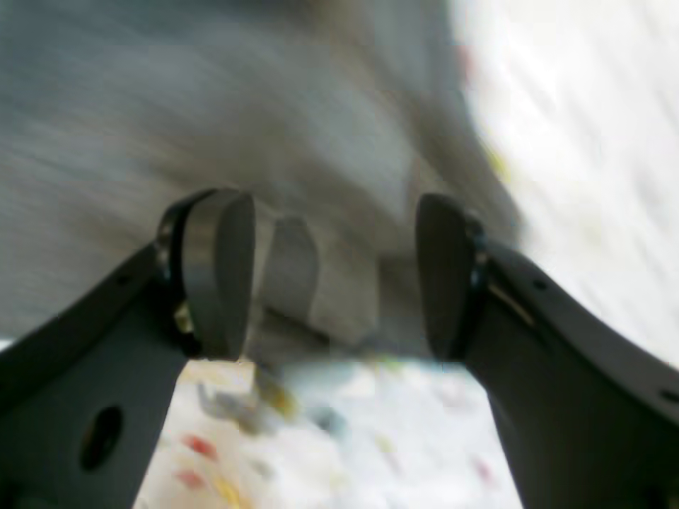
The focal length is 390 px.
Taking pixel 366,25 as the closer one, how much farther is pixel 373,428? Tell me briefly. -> Around 1.3 in, I think.
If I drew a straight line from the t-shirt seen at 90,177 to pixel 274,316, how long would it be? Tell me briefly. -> approx 3.6 in
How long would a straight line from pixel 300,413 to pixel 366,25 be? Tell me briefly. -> About 6.3 in, straight-line.
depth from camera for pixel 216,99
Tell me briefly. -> Looks like 5.7 in.
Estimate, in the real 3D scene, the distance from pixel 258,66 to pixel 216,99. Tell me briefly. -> About 0.8 in apart.
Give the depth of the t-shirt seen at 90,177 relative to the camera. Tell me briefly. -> 6.0 in or so.
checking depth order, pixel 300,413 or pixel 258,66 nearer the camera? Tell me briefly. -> Pixel 258,66, I think.
